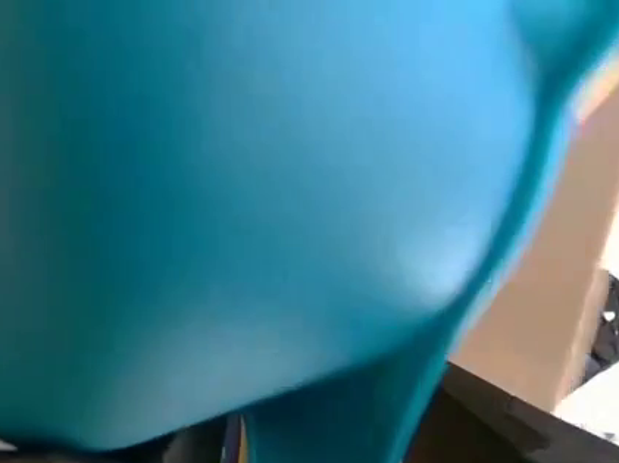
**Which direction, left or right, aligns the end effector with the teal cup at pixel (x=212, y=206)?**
Left

